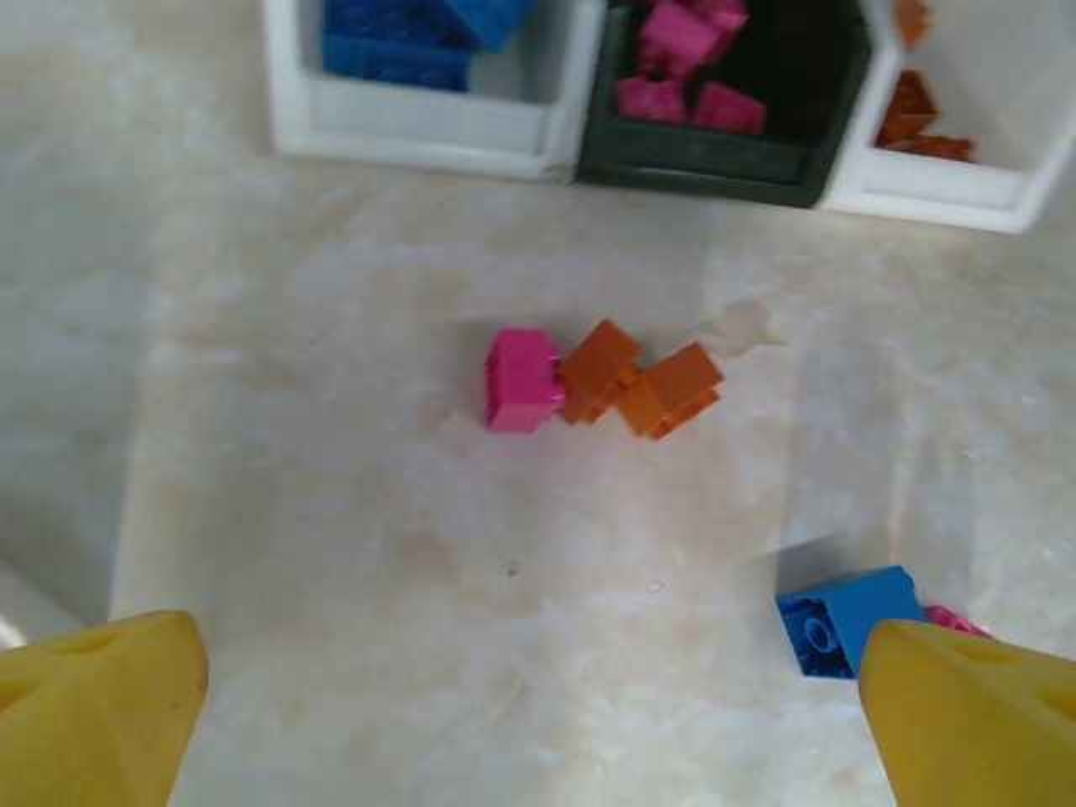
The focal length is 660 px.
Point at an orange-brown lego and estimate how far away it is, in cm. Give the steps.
Location: (599, 369)
Edge pixels: (562, 408), (631, 339)
Span in pixels = √((631 - 562)² + (408 - 339)²) = 98 px
Real span ≈ 3.8 cm
Depth = focal length · real span / span in pixels = 660 · 3.8 / 98 = 25.6 cm
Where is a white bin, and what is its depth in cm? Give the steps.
Location: (516, 125)
Edge pixels: (271, 90), (589, 90)
Span in pixels = 589 - 271 = 318 px
Real span ≈ 12.1 cm
Depth = focal length · real span / span in pixels = 660 · 12.1 / 318 = 25.1 cm
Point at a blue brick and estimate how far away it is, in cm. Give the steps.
Location: (831, 617)
Edge pixels: (793, 644), (918, 605)
Span in pixels = √((918 - 793)² + (644 - 605)²) = 131 px
Real span ≈ 4.8 cm
Depth = focal length · real span / span in pixels = 660 · 4.8 / 131 = 24.2 cm
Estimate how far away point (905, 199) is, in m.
0.313
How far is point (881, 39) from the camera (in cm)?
27.6
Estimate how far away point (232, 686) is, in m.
0.216
